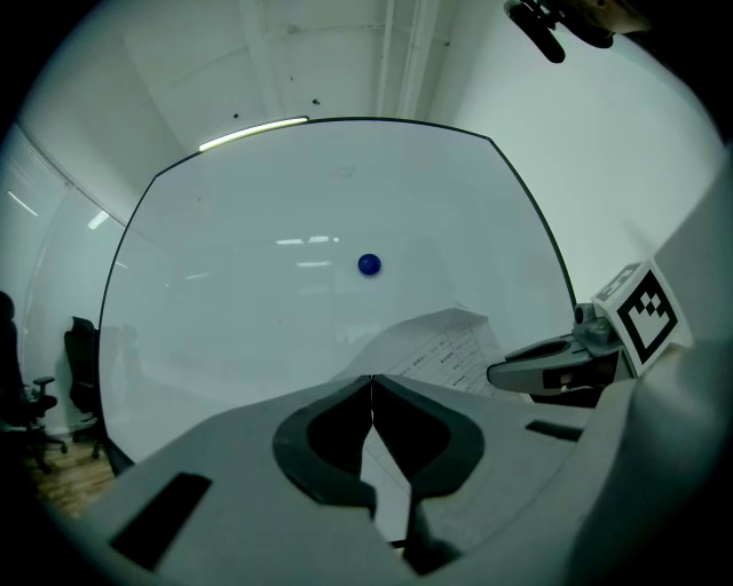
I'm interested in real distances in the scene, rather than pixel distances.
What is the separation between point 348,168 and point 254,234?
0.202 metres

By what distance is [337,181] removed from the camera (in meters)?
0.269

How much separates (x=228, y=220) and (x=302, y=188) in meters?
0.144

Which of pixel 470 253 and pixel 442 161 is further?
pixel 442 161

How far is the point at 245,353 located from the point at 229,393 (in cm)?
6.0

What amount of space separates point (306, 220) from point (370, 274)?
132mm

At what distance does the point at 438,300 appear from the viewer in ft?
0.687

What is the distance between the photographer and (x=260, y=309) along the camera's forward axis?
201 millimetres

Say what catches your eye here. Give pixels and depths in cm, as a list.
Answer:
- sheet (441, 343): 18.5 cm

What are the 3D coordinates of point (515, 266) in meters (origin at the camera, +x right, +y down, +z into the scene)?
(0.245, -0.043, 0.232)

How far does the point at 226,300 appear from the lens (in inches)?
7.96

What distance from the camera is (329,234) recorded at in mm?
235

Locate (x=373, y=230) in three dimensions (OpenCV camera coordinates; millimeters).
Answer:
(10, -88, 239)

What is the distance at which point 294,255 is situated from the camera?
8.81 inches

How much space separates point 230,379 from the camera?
0.172 m

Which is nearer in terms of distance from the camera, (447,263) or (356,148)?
(447,263)

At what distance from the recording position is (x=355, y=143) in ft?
1.010
